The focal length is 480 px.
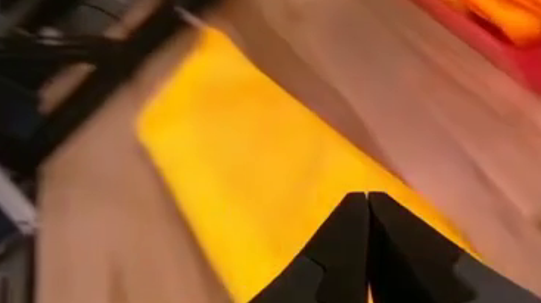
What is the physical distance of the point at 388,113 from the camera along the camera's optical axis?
0.357 meters

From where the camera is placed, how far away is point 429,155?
1.048 feet

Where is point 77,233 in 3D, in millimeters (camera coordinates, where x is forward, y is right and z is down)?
(562, -212, 90)

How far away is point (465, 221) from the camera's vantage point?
0.934 feet

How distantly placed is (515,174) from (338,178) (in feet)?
0.422

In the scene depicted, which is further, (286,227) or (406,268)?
(286,227)

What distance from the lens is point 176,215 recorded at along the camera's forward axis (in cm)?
46.5

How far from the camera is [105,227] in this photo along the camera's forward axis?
531 mm

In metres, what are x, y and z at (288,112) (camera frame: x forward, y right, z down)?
(0.427, 0.017, -0.035)

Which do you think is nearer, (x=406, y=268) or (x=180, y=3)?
(x=406, y=268)

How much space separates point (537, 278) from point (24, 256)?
0.572 metres

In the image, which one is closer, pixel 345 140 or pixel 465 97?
pixel 465 97

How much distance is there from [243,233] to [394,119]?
0.501ft

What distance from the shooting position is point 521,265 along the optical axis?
0.254m

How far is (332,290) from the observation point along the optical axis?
2.47 inches

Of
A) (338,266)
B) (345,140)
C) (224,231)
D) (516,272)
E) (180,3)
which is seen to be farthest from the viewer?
(180,3)

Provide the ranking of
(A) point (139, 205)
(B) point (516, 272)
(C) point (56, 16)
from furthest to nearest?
1. (C) point (56, 16)
2. (A) point (139, 205)
3. (B) point (516, 272)

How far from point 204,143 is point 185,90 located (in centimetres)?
9.5

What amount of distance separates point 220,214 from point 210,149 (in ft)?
0.252

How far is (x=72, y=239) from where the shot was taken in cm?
56.2

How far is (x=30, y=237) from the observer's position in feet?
2.053

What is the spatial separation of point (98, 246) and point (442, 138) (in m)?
0.377

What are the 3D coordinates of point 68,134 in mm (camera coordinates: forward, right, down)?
(688, -274, -24)
